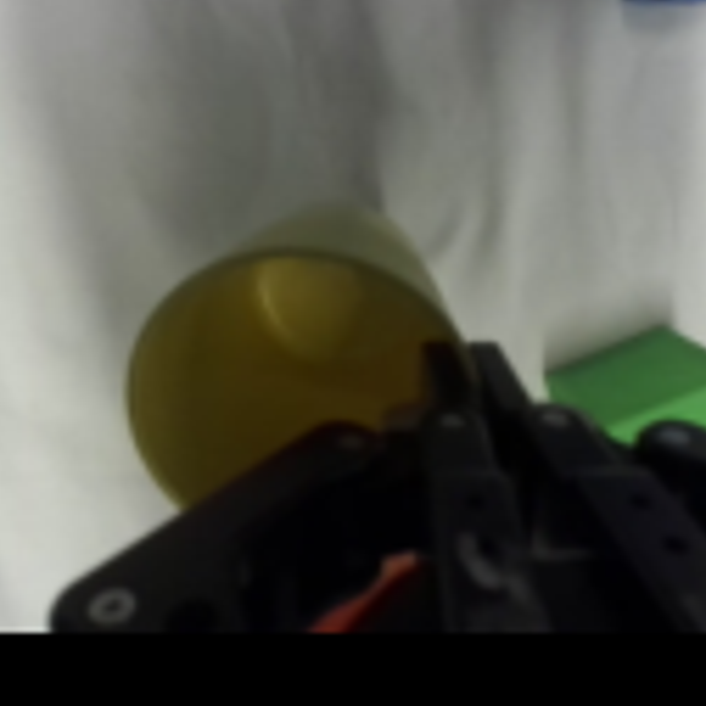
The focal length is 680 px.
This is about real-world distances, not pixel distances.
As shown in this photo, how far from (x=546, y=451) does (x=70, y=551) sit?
0.764 ft

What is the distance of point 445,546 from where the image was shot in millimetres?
83

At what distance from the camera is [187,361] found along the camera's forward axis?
0.172 meters

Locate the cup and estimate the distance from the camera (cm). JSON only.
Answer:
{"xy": [271, 367], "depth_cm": 20.5}

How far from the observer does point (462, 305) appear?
26.7 centimetres

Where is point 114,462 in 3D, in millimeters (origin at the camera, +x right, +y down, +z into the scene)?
(-93, 42, 270)

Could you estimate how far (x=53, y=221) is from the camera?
0.236 meters

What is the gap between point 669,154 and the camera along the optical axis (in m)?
0.258

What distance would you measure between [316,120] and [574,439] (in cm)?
16.5

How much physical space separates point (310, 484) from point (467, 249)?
0.174m

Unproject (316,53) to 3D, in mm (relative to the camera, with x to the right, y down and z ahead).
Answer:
(-13, -105, 228)

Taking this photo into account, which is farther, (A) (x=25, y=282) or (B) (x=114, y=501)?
(B) (x=114, y=501)

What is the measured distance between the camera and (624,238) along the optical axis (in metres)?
0.267

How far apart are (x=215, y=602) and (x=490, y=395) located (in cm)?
6.9

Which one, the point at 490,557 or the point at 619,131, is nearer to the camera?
the point at 490,557

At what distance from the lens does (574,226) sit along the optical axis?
26.3 cm

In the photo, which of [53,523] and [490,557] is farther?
[53,523]

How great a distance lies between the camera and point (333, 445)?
114 millimetres
